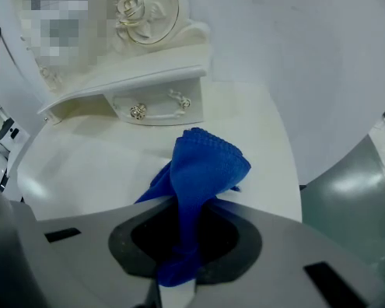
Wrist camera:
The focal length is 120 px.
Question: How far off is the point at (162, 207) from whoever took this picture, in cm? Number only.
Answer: 8.1

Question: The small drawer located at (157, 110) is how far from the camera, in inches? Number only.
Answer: 6.2

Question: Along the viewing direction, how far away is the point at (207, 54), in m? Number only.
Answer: 0.121

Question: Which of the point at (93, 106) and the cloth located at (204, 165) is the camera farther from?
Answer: point at (93, 106)

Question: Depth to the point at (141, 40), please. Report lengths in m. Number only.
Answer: 0.158

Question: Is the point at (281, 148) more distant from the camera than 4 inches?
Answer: Yes.

